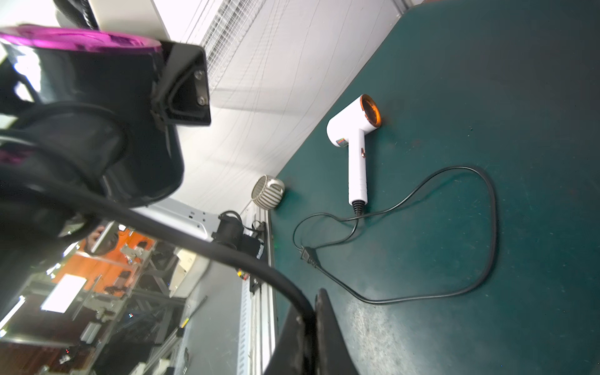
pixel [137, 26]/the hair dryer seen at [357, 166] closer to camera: pixel [137, 26]
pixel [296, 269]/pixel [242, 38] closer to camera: pixel [296, 269]
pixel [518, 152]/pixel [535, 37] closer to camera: pixel [518, 152]
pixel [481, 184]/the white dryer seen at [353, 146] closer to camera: pixel [481, 184]
